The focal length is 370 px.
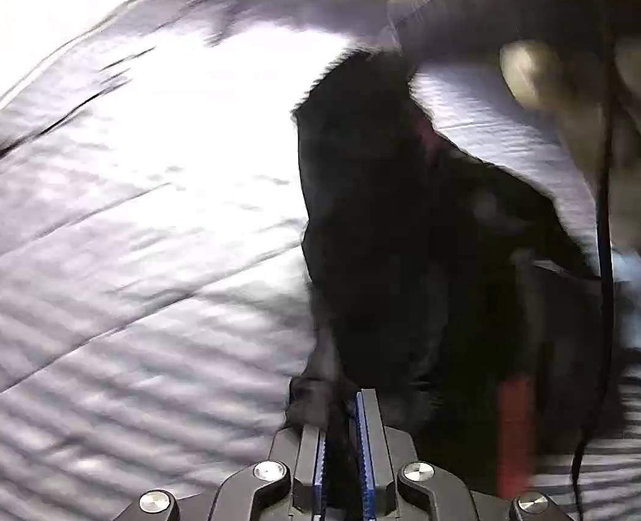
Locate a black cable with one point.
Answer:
(606, 251)

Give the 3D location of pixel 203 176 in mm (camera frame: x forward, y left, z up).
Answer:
(313, 102, 75)

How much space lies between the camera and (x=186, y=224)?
0.28 metres

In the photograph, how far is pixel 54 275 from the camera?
21.6 cm

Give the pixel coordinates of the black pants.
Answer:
(402, 226)

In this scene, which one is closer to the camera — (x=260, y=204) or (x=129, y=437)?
(x=129, y=437)

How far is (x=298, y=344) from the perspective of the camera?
0.821 ft

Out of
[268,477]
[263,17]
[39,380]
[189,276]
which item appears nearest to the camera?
[268,477]

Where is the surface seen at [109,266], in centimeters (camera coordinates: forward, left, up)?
(23.6, 14.9, -0.1)

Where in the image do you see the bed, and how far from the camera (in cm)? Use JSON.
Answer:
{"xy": [99, 263], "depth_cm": 23.5}

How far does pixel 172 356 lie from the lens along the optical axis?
217mm

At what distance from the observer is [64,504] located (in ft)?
0.46

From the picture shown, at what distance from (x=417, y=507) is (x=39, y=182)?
0.35 metres

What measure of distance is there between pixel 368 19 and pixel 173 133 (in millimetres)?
712

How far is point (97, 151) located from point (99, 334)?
0.18m

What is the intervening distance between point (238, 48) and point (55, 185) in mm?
337

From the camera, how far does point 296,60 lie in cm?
50.1

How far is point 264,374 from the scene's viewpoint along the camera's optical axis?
9.08 inches

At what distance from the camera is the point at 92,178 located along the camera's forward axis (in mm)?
273
